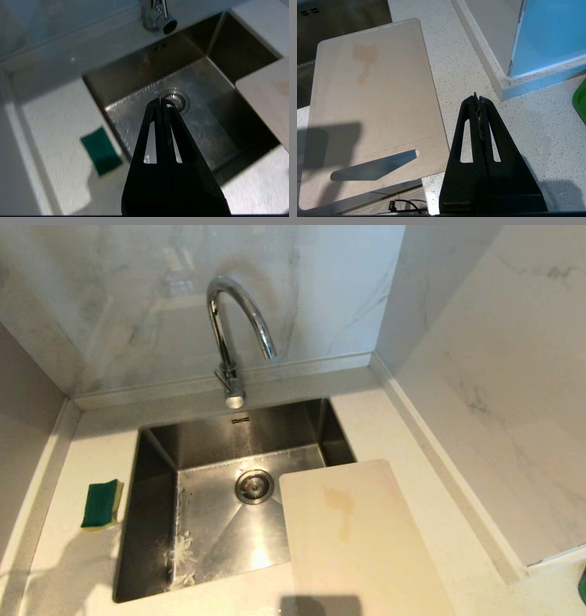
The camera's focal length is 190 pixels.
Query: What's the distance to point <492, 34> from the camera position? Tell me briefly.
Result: From the lens, point <492, 34> is about 314 millimetres away.
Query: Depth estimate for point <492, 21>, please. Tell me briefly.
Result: From the lens, point <492, 21> is about 299 millimetres away.
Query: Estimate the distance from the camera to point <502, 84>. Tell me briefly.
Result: The depth at point <502, 84> is 317 millimetres.
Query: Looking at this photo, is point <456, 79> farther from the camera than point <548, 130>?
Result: yep
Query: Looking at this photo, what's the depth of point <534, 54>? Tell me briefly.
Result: The range from the camera to point <534, 54> is 274 millimetres.
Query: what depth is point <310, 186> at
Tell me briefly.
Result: The distance between the lens and point <310, 186> is 343 millimetres.
